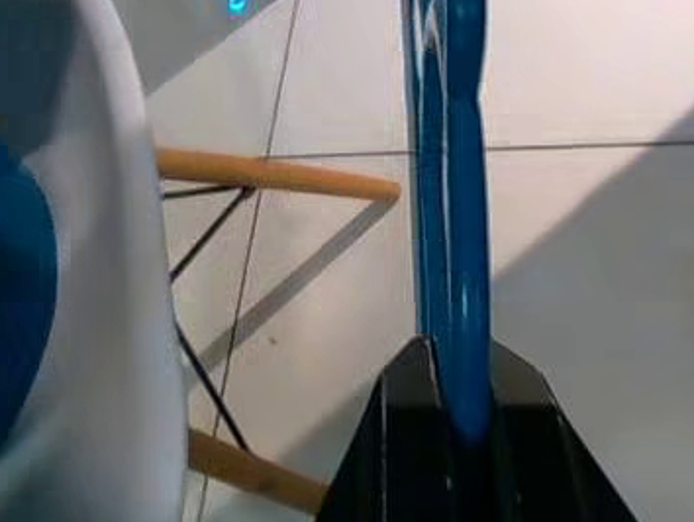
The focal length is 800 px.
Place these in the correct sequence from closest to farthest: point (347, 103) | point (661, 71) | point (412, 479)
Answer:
point (412, 479) → point (661, 71) → point (347, 103)

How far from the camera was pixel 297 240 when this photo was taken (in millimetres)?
914

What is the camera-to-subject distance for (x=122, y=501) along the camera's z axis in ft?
1.270

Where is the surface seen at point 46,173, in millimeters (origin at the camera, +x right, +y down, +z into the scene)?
(-165, -48, 447)

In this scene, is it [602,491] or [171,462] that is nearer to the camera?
[602,491]

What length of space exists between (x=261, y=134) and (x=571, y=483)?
93.4 cm

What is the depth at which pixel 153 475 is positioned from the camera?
1.256 ft

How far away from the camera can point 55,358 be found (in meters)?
0.441

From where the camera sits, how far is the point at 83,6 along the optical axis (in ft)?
1.331

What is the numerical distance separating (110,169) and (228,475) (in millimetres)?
414

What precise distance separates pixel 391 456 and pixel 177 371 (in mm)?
332

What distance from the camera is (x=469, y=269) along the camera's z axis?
0.279 feet

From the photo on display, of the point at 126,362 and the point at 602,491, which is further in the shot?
the point at 126,362

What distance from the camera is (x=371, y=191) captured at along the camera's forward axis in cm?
87.8

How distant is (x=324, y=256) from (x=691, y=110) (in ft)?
1.321

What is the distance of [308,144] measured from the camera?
3.103ft

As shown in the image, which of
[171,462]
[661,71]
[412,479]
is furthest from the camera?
[661,71]

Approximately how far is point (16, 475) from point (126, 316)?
0.117 meters

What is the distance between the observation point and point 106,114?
410 millimetres

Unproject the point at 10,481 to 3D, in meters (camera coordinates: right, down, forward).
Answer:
(-0.180, 0.118, 0.438)

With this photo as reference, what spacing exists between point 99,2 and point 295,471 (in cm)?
53.0

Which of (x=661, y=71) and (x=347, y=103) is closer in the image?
(x=661, y=71)

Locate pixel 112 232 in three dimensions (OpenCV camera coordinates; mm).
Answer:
(-118, -15, 411)
